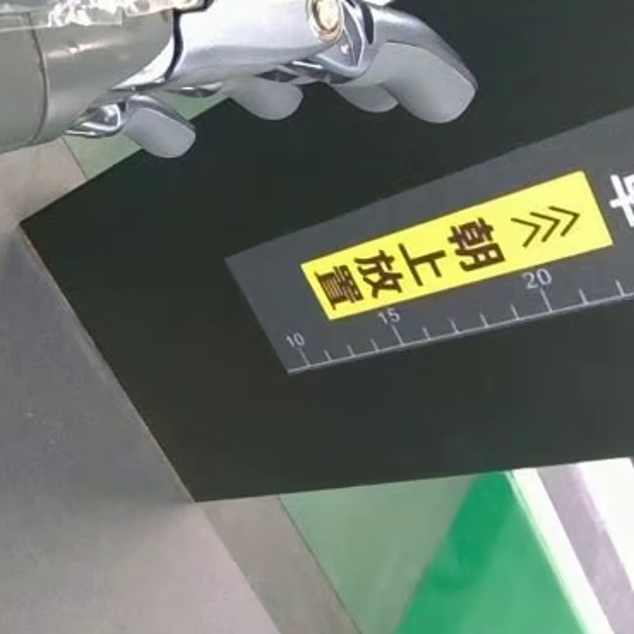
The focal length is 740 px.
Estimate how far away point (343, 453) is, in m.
0.240
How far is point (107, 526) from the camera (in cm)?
26.6
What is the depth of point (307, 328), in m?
0.224
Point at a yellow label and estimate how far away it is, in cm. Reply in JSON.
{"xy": [538, 227], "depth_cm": 17.4}
